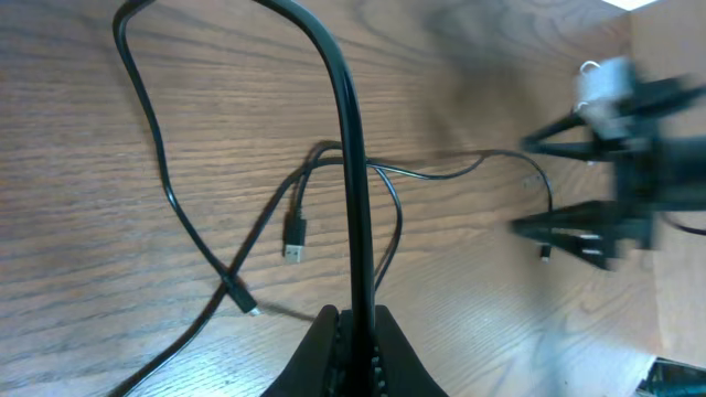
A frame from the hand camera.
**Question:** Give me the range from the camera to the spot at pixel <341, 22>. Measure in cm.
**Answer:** The spot at pixel <341, 22> sits about 32.3 centimetres away.

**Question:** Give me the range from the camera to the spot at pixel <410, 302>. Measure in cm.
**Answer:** The spot at pixel <410, 302> sits about 36.3 centimetres away.

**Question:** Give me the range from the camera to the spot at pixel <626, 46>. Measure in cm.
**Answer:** The spot at pixel <626, 46> sits about 77.5 centimetres away.

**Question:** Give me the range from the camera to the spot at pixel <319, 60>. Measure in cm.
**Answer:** The spot at pixel <319, 60> sits about 30.7 centimetres away.

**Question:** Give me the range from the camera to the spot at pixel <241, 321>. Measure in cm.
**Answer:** The spot at pixel <241, 321> sits about 26.0 centimetres away.

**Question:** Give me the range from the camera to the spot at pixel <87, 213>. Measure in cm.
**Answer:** The spot at pixel <87, 213> sits about 20.8 centimetres away.

